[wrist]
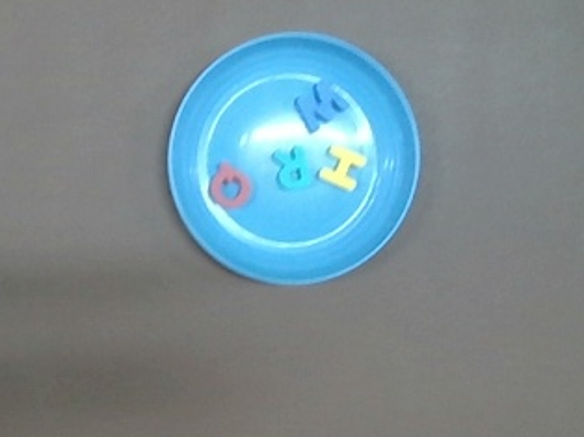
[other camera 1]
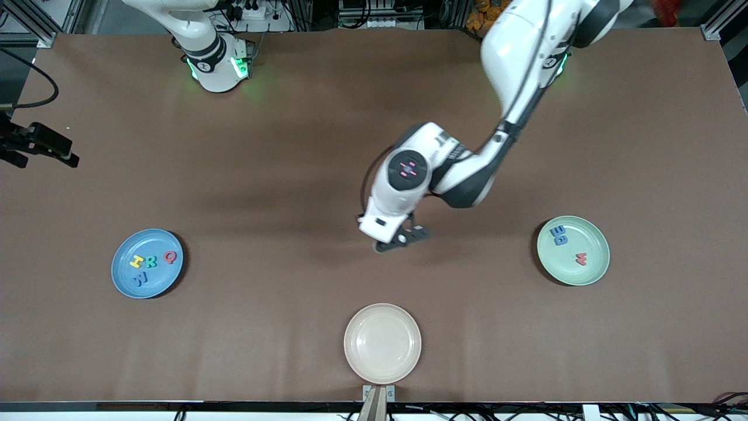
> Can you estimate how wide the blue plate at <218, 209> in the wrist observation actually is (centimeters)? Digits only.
20.0
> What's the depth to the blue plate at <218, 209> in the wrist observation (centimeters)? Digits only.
58.3
